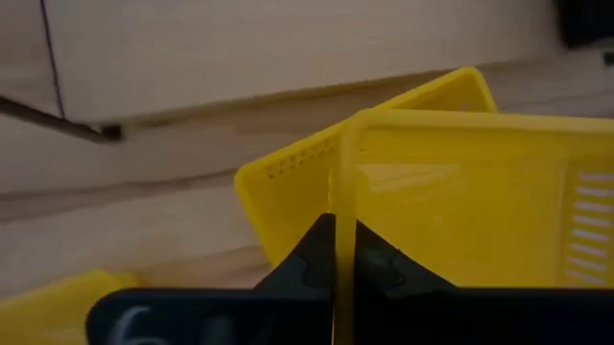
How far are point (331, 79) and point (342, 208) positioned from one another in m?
0.125

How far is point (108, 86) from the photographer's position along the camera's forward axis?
165 mm

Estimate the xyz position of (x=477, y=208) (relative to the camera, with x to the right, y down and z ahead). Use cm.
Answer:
(7.8, 1.5, 14.4)

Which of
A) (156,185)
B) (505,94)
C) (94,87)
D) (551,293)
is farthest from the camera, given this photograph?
(505,94)

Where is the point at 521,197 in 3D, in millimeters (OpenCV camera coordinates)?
(101, 11, 147)

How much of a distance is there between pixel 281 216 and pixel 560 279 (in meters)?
0.155

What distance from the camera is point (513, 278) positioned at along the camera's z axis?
0.487 ft

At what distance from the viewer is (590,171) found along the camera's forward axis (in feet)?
0.477

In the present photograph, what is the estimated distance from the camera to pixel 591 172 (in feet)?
0.476

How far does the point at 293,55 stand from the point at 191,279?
6.12 inches

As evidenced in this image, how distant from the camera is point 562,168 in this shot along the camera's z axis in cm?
14.9

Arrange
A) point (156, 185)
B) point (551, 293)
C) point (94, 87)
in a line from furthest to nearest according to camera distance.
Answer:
point (156, 185)
point (94, 87)
point (551, 293)

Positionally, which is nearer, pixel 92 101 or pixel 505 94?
pixel 92 101

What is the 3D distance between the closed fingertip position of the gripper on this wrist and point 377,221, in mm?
34

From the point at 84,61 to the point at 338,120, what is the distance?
15.5 centimetres

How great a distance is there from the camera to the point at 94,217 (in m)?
0.194

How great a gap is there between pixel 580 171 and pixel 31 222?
304 mm

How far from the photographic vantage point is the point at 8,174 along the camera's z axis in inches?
7.36

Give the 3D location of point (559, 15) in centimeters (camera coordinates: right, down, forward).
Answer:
(16.4, -10.5, 20.2)

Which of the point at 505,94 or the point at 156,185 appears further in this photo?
the point at 505,94

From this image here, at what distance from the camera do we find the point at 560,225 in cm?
15.1

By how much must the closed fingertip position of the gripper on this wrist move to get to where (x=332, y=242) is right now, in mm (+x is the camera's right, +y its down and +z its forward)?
(-4, -2, -29)

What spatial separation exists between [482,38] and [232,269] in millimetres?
228

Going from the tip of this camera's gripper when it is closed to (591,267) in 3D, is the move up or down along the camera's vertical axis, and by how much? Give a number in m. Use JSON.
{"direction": "down", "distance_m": 0.025}

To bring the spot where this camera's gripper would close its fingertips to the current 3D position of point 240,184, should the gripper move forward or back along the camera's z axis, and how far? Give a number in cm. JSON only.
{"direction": "forward", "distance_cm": 5.6}

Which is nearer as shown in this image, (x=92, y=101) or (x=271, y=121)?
(x=92, y=101)

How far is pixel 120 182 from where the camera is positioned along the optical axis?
0.198 m
